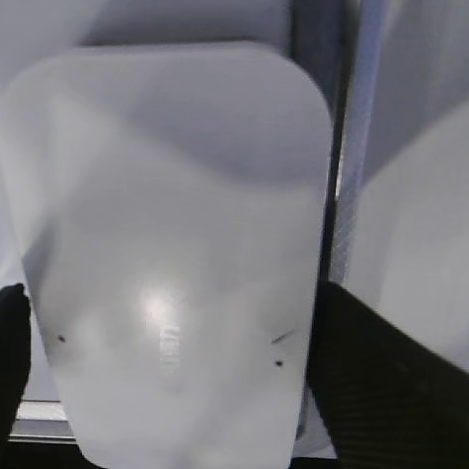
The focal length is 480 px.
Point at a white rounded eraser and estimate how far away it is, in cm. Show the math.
Location: (168, 194)
Endpoints: (23, 255), (318, 255)
Size in the image = 318 - 23 = 295 px
True size: about 6.4 cm
Depth = focal length * true size / size in the image = 480 * 6.4 / 295 = 10.4 cm
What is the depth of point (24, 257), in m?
0.109
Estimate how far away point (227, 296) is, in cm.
10.8
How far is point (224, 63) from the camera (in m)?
0.089
